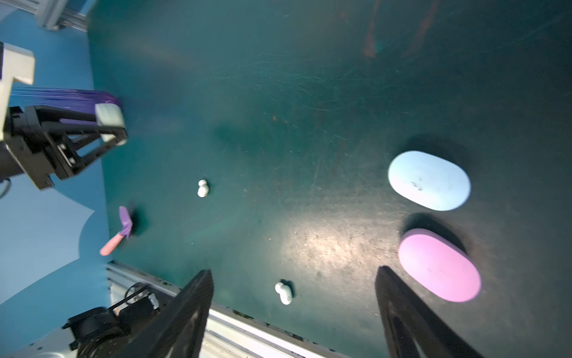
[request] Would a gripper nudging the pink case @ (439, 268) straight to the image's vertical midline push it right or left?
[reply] Left
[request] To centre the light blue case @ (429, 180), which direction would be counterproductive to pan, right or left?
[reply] Left
